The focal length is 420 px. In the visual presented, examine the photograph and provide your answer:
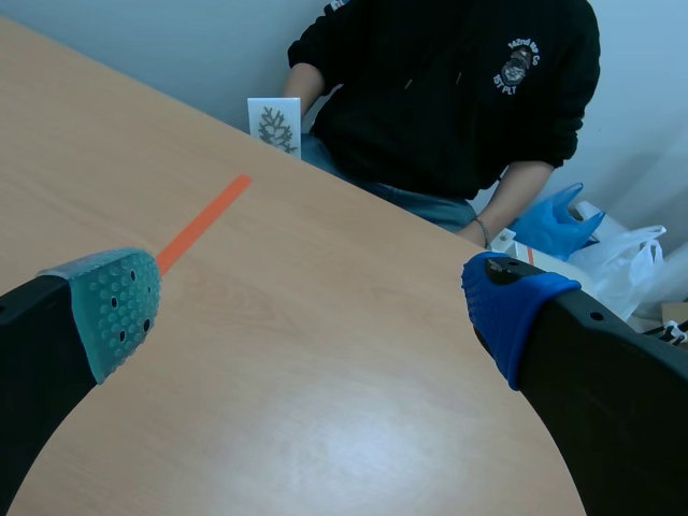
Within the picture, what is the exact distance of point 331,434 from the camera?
1.287 ft

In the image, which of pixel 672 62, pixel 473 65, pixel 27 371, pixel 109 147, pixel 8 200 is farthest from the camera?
pixel 672 62

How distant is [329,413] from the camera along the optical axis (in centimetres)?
40.7

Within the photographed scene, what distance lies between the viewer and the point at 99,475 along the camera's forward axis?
30.4 cm

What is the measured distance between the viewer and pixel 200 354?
0.399 metres

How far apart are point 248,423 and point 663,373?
1.189 feet

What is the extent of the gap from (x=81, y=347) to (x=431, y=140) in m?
0.801

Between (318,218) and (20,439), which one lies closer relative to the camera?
(20,439)

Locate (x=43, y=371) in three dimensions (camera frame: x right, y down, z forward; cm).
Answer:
(-6.1, 2.3, 8.3)

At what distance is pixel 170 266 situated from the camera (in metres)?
0.454

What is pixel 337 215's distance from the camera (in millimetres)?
628

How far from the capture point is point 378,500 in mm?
367

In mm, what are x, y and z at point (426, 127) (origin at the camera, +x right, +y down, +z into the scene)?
(145, -247, 809)

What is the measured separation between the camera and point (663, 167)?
1.492 m

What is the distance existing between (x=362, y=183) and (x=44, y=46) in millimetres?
584

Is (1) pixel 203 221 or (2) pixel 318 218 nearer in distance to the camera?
(1) pixel 203 221

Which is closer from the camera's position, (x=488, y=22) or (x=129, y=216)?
(x=129, y=216)

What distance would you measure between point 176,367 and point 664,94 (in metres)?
1.552

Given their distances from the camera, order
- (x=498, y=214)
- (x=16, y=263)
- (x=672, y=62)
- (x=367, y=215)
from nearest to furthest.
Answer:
(x=16, y=263) < (x=367, y=215) < (x=498, y=214) < (x=672, y=62)

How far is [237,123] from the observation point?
3.718 ft

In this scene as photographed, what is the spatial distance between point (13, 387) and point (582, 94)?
89.9cm

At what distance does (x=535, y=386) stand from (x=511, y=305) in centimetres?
1.8

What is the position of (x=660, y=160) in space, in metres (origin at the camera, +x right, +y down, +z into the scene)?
(1.098, -0.337, 1.472)
